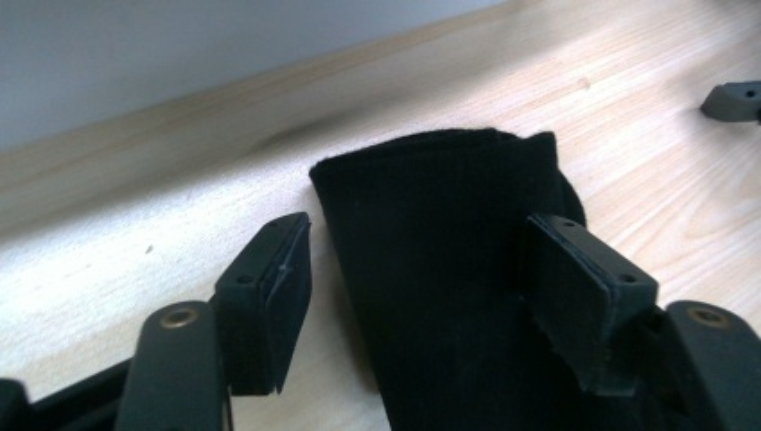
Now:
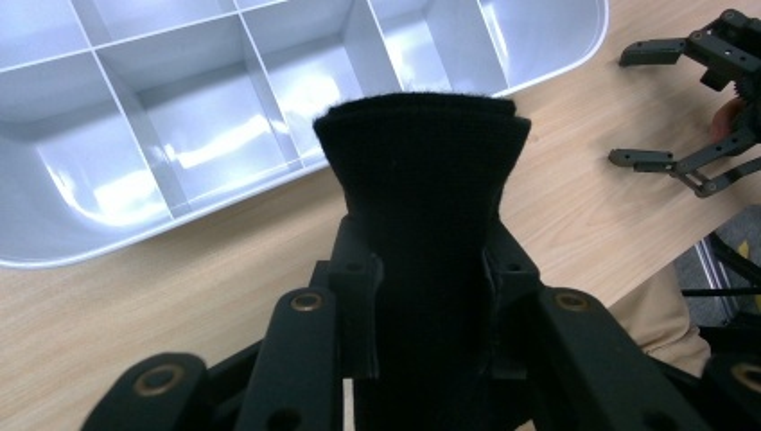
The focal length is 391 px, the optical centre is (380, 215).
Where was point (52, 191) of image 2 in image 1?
out of view
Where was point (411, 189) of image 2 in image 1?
moved
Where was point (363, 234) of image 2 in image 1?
on the gripper
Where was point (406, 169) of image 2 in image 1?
moved
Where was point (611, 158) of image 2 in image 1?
[718, 119]
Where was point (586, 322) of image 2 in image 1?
on the gripper
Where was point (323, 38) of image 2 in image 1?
out of view
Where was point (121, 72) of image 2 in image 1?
out of view
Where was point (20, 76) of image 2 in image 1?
out of view
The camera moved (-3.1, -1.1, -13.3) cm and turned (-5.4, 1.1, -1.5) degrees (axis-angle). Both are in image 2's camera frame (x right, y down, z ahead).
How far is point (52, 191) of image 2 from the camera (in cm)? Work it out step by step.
Same point in image 1: out of view, so can't triangulate
Depth ≈ 19.5 cm
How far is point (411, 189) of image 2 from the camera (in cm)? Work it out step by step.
Same point in image 1: it moved, so can't triangulate
Depth ≈ 8.1 cm
